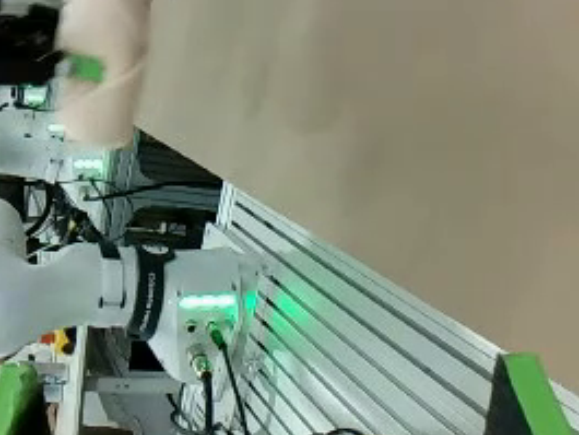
Query: Can you tell how far the spot at (x=116, y=219) is from the camera? No need to be exact.
Result: Maybe 208 centimeters.
Query: Estimate the distance that separates the spot at (x=490, y=337) and the spot at (x=547, y=234). No need to be exact.
Result: ~6 centimeters
Query: Depth to the spot at (x=81, y=206), please. No need to be exact.
Result: Maybe 212 centimeters.
Query: What is the distance between the spot at (x=116, y=219) and the spot at (x=265, y=294), measured point to point? No need to be exact.
Result: Straight line: 115 centimeters.
Query: When you look at this picture and think about how far things are from the camera, which would you say is nearer, the spot at (x=226, y=221) or the spot at (x=490, y=337)?
Result: The spot at (x=490, y=337) is nearer the lens.
Query: Next: depth of the spot at (x=88, y=195) minus depth of the spot at (x=547, y=234). No need to be exact.
Result: It's 169 centimeters deeper.
Query: depth from camera for the spot at (x=265, y=294)
No need to be exact.
Result: Roughly 101 centimeters.
